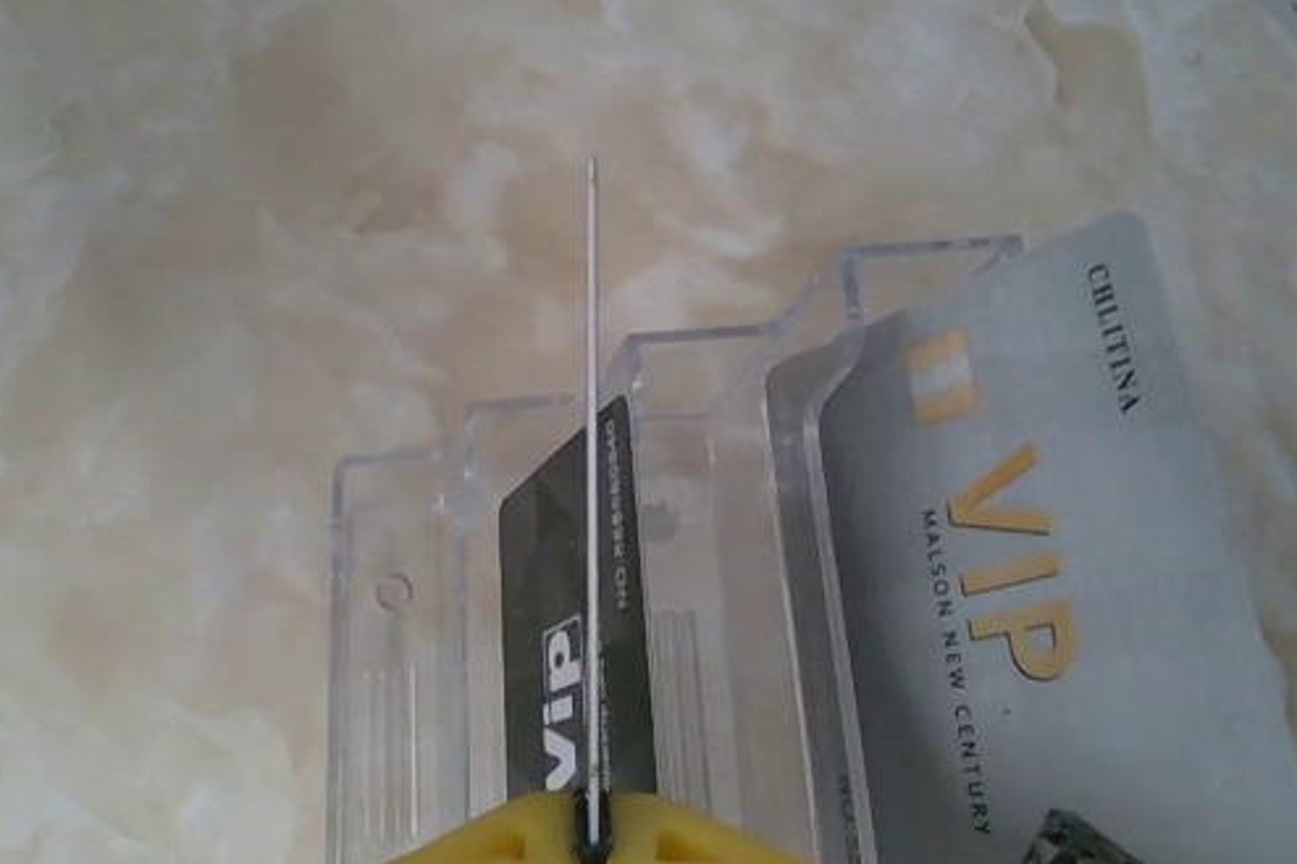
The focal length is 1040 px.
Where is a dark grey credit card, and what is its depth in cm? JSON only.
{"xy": [542, 518], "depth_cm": 16.9}
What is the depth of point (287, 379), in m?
0.224
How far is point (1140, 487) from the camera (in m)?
0.111
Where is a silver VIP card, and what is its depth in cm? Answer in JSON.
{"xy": [1090, 804], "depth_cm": 10.8}
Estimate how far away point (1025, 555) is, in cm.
11.8
